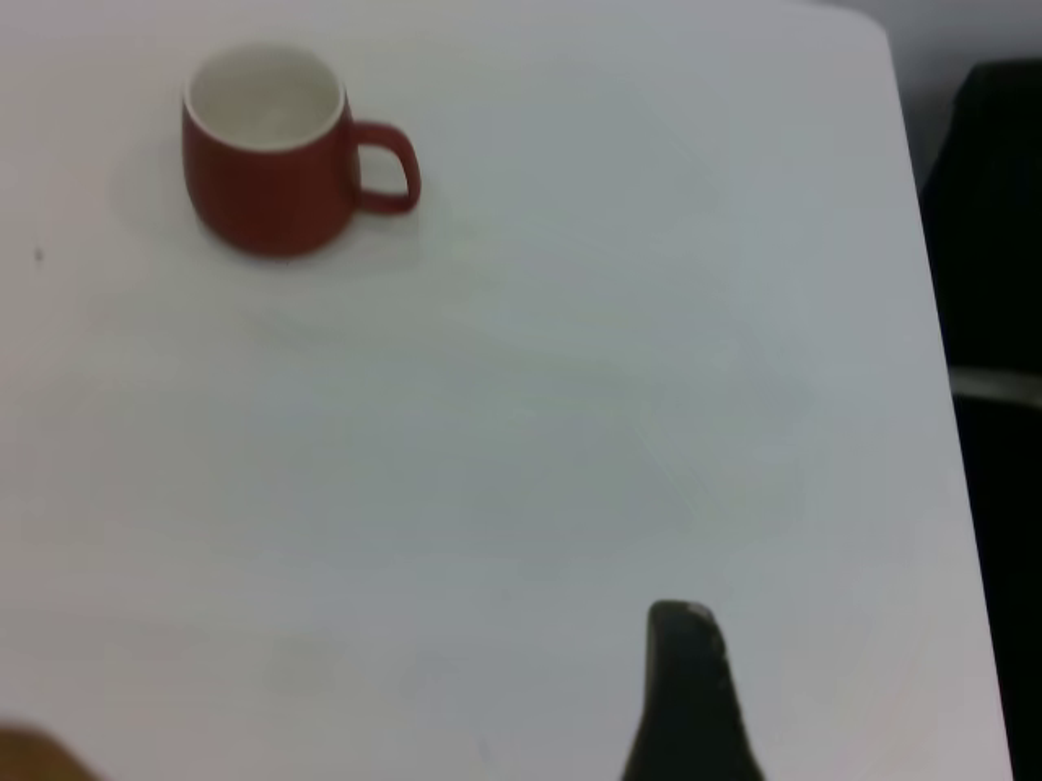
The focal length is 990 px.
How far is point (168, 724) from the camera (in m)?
0.431
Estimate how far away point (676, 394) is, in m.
0.543
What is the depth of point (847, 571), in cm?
50.3
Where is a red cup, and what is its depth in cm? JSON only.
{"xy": [240, 147], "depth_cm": 48.8}
